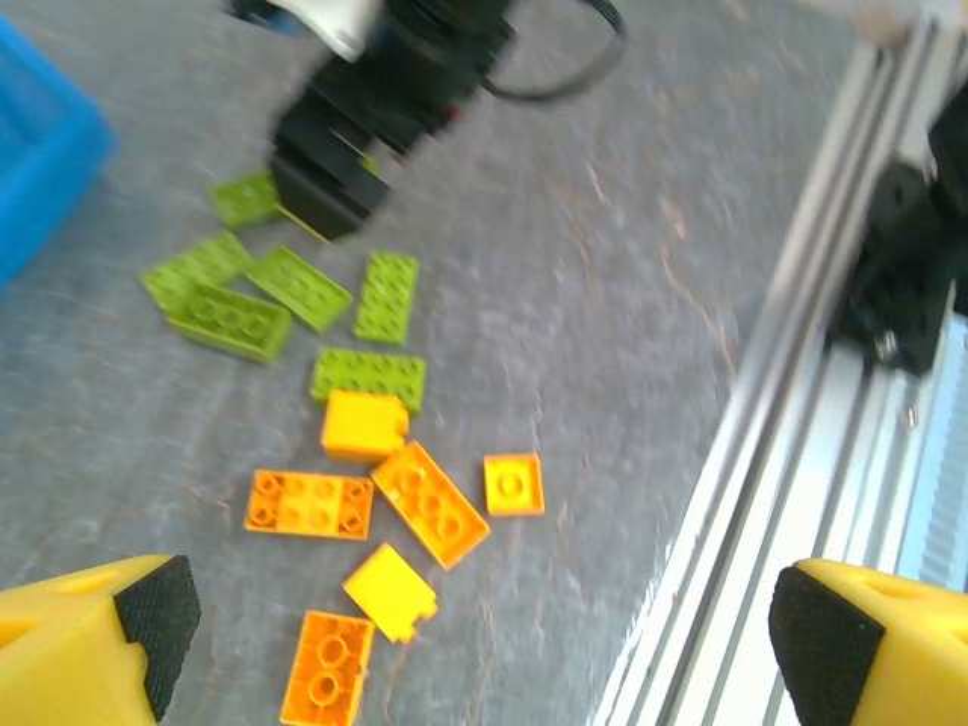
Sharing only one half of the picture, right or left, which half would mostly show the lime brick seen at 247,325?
left
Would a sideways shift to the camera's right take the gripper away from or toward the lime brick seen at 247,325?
away from
